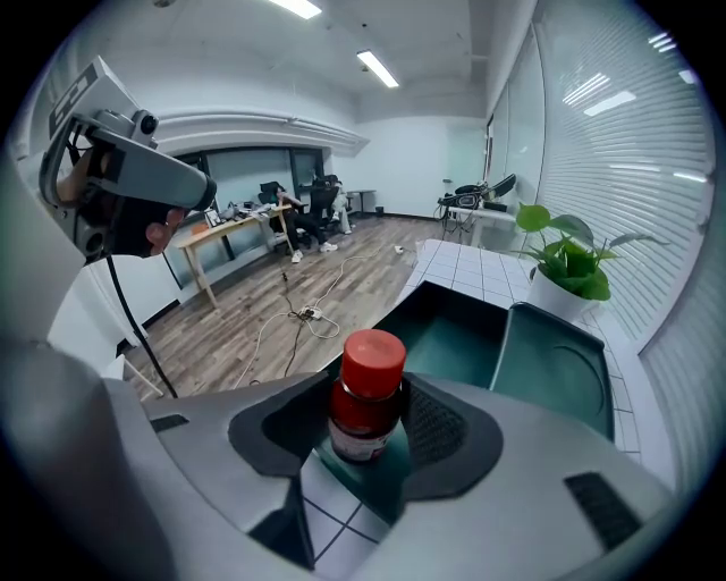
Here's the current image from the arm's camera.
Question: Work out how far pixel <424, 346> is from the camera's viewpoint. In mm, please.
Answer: 224 mm.

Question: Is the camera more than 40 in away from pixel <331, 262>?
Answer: Yes.

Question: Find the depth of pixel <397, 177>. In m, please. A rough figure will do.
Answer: 3.65 m.

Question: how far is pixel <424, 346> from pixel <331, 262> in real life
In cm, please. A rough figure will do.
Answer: 213 cm.

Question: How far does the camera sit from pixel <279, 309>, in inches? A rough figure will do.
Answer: 59 in.

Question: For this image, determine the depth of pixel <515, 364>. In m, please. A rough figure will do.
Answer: 0.12 m.

